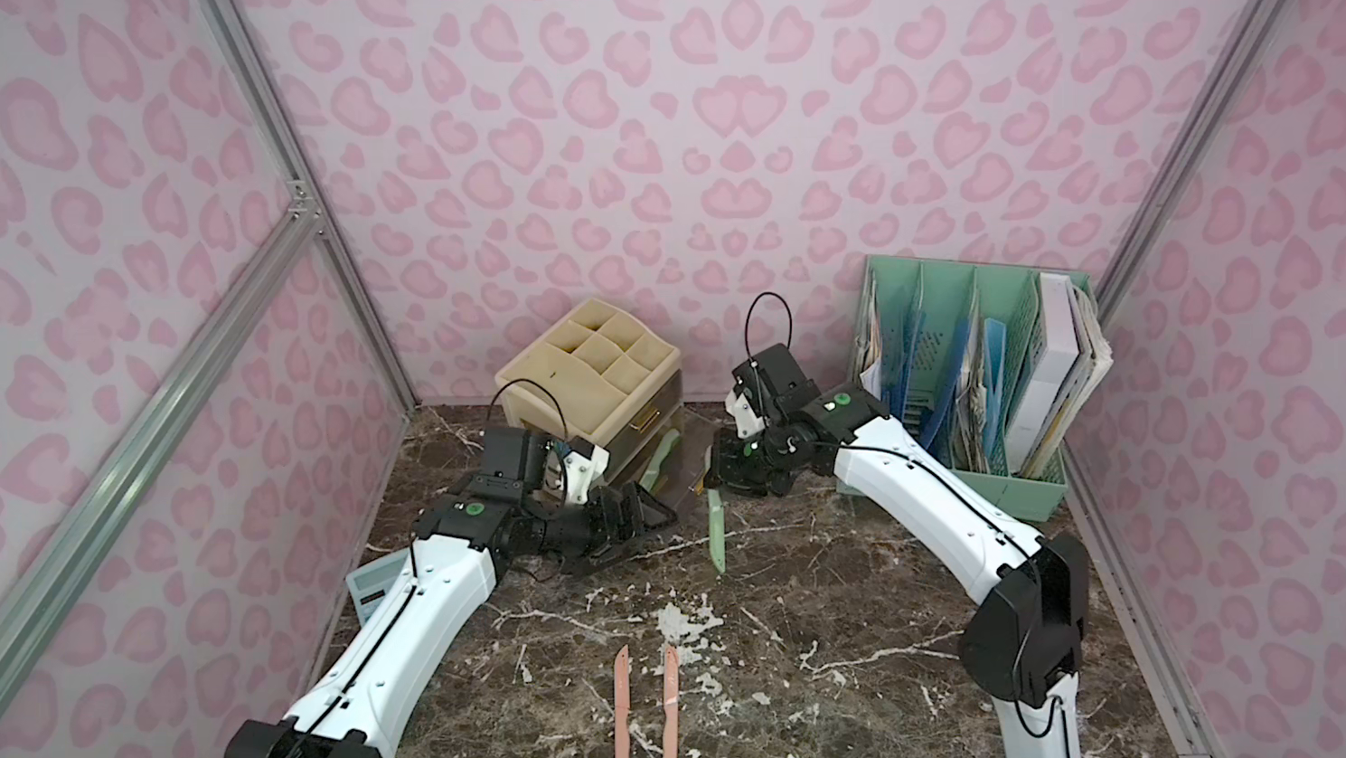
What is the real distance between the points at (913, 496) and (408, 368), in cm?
98.5
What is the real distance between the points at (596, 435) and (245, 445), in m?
0.45
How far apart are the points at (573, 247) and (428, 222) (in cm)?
21.4
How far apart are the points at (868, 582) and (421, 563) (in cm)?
66.5
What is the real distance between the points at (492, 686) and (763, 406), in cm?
53.1
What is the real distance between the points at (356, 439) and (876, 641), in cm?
88.2
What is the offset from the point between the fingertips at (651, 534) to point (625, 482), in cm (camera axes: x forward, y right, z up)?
-7.1, -2.3, 6.3
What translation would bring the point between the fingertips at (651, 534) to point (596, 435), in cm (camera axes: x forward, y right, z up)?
5.2, -7.3, 11.7
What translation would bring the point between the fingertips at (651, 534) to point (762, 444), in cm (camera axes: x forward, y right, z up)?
-5.4, 12.6, 10.4
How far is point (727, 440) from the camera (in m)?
0.79
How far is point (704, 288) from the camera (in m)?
1.11
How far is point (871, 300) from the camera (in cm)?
99.9
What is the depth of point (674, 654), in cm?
92.5
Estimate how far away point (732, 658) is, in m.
0.92
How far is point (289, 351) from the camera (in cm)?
93.7
